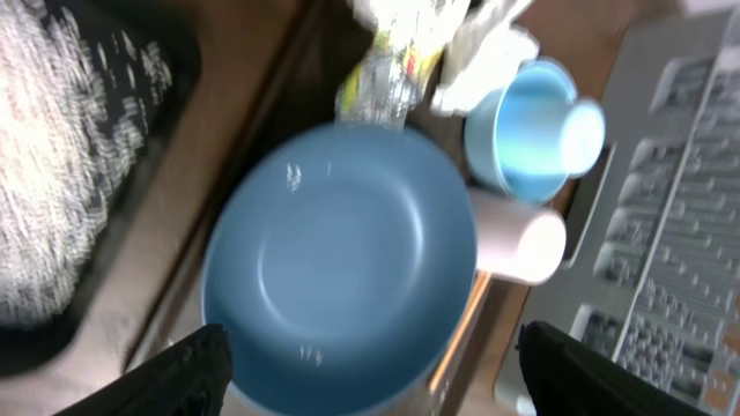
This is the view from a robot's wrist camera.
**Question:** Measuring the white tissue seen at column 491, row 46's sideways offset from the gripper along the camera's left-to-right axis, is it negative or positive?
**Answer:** Positive

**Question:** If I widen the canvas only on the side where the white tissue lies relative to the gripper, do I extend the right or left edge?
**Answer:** Right

